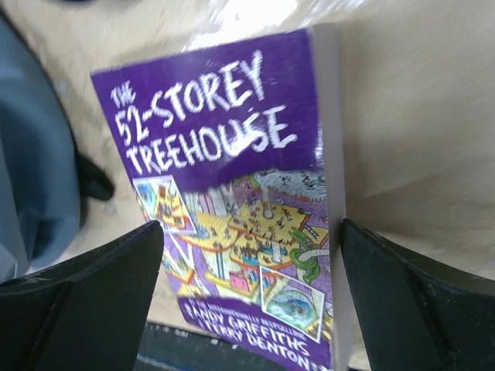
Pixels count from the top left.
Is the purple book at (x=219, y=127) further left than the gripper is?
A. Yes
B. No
A. Yes
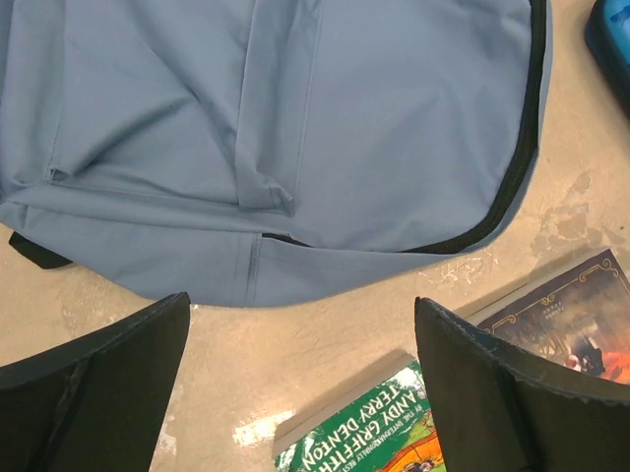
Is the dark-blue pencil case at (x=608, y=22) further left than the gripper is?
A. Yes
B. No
B. No
